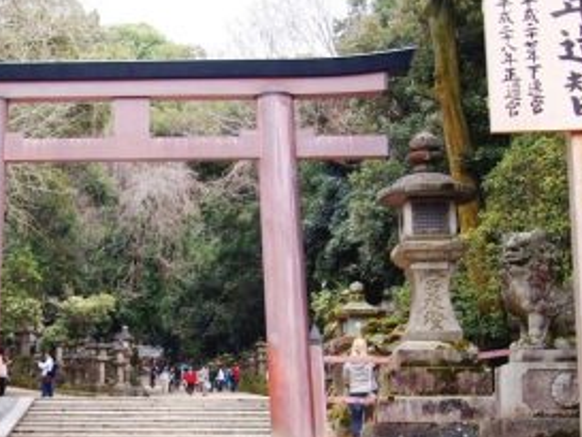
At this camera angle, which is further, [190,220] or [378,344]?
[190,220]

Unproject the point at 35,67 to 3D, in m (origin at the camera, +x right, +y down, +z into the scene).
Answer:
(-3.04, -1.81, 13.26)

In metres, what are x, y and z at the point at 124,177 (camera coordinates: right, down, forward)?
(-4.81, -1.19, 32.42)

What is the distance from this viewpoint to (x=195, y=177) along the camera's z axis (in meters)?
32.4

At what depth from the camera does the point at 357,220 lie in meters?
23.5

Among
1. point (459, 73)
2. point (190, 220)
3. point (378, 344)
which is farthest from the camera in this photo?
point (190, 220)

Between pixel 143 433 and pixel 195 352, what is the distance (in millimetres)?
19604

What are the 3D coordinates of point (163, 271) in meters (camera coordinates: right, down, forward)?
(-3.93, 1.63, 34.47)

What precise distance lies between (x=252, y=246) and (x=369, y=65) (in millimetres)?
17906

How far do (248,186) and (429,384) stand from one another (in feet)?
66.9

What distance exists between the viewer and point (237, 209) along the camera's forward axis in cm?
3089

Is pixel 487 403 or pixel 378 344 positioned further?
pixel 378 344

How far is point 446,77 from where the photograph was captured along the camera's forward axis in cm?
1887

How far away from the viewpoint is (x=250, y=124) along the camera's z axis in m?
31.5

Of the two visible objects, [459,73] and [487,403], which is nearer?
[487,403]

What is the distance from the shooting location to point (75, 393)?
84.1 ft

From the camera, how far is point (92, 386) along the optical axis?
26.4 metres

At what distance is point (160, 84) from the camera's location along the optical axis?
13.7m

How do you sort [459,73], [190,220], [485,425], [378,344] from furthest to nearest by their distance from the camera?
[190,220] → [459,73] → [378,344] → [485,425]

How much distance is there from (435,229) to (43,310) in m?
18.7

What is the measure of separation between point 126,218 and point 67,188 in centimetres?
628

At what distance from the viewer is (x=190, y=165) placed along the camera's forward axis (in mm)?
32586

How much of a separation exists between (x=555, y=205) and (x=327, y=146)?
9.39ft
